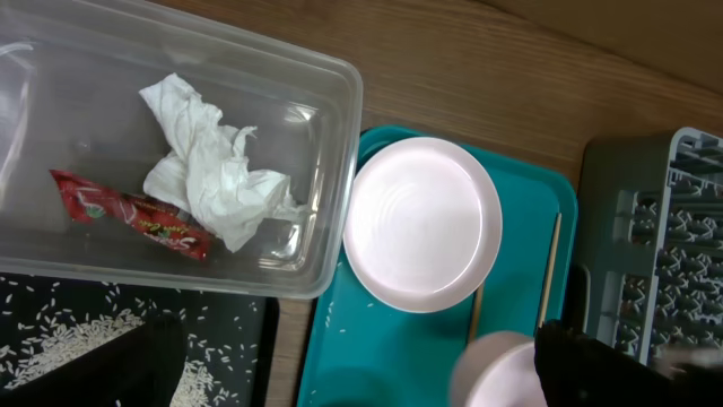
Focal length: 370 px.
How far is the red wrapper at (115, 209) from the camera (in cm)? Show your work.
Actual span ~ 13.0 cm
Opposite edges: (60, 192), (210, 240)
Span in pixels = sqrt((210 - 60)**2 + (240 - 192)**2) = 157 px
Depth = focal length * actual span / span in pixels = 370 * 13.0 / 157 = 30.6 cm
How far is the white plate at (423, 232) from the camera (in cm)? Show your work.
Actual span ~ 18.6 cm
Opposite edges: (407, 310), (441, 140)
Span in pixels = sqrt((441 - 407)**2 + (310 - 140)**2) = 173 px
Depth = focal length * actual span / span in pixels = 370 * 18.6 / 173 = 39.8 cm
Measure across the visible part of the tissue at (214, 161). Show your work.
Actual span ~ 8.7 cm
Opposite edges: (182, 208), (237, 129)
Span in pixels = sqrt((237 - 182)**2 + (208 - 129)**2) = 96 px
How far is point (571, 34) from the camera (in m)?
0.471
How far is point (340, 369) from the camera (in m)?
0.384
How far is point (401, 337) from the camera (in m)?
0.403
